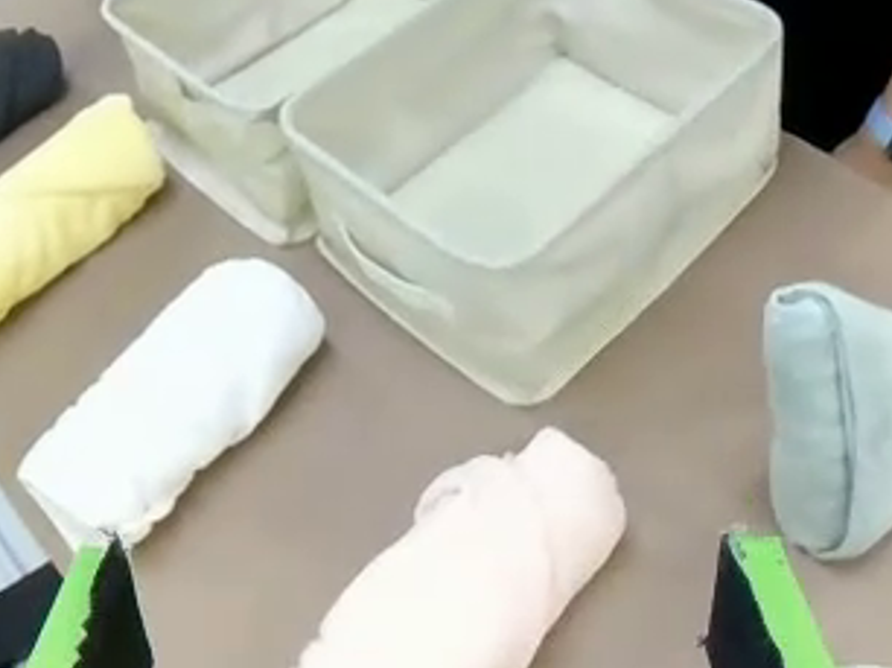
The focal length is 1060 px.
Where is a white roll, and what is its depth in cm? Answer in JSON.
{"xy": [179, 401], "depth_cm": 62.3}
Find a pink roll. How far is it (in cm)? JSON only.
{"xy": [438, 637], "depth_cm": 49.8}
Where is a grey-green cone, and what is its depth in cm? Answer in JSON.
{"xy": [870, 409], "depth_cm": 48.0}
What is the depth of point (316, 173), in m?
0.66
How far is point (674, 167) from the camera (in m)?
0.62
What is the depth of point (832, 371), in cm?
46.1
